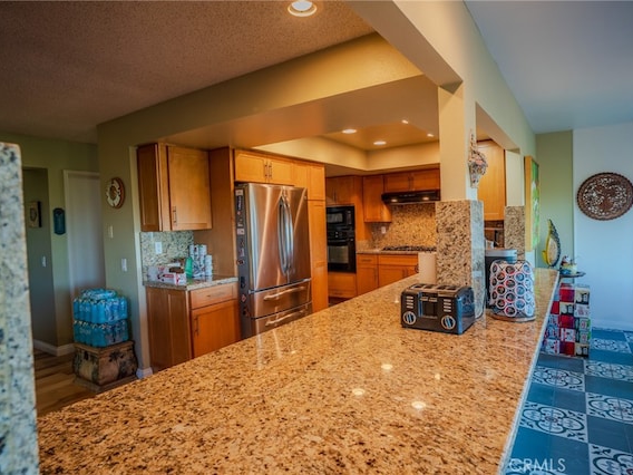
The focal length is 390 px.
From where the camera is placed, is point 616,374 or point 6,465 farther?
point 616,374

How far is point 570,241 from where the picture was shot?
4.83 meters

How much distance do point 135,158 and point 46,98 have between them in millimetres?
743

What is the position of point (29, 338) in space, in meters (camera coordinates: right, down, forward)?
(-0.29, 0.10, 0.39)

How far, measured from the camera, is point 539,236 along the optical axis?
4.96m

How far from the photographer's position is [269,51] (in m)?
2.16

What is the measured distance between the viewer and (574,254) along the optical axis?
480cm

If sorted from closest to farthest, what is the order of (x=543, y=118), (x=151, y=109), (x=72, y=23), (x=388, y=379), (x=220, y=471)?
1. (x=220, y=471)
2. (x=388, y=379)
3. (x=72, y=23)
4. (x=151, y=109)
5. (x=543, y=118)

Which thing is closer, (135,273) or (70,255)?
(135,273)

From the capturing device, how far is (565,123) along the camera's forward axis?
14.3ft

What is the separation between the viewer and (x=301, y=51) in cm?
217

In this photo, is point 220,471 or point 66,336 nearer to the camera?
point 220,471

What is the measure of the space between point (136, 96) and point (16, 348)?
2.88 metres

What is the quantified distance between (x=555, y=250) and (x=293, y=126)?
3.63m

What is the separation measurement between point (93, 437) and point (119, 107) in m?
2.89

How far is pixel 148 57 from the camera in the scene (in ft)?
7.14

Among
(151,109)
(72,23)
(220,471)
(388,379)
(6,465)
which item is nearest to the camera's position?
(6,465)

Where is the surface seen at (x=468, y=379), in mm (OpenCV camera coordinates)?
(423, 395, 1072)

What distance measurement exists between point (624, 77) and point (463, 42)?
2.03m

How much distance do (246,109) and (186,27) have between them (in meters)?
0.68

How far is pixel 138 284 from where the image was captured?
11.2 feet

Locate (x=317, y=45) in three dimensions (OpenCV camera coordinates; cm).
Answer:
(0, -104, 210)

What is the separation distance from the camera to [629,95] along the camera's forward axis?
339cm
